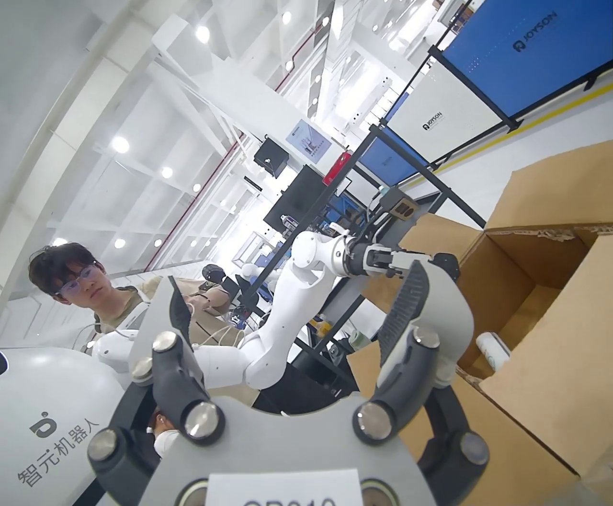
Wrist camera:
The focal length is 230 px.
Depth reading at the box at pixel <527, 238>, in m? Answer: 0.33 m
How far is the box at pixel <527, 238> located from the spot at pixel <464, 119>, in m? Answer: 3.05 m
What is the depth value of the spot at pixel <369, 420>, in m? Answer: 0.06 m
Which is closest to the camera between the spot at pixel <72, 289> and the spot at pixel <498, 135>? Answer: the spot at pixel <72, 289>
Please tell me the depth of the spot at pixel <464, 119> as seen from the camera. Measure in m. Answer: 2.48 m
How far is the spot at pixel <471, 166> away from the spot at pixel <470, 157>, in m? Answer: 0.30 m
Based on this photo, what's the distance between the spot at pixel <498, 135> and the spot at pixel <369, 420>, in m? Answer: 3.39 m
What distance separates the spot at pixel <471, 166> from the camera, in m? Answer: 2.44 m
